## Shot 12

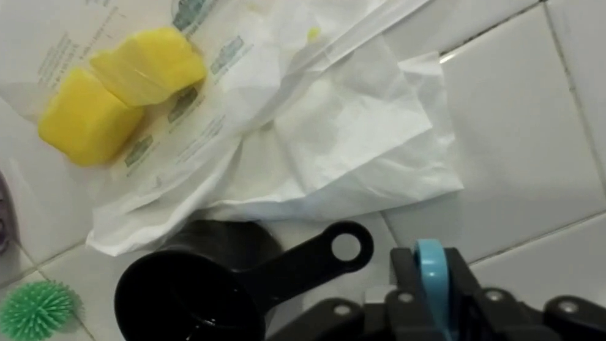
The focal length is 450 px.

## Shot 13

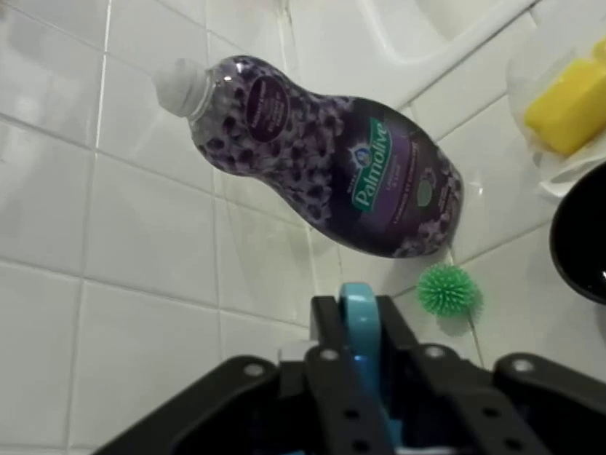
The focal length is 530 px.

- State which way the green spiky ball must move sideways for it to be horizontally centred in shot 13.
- Left.
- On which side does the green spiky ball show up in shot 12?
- Left.
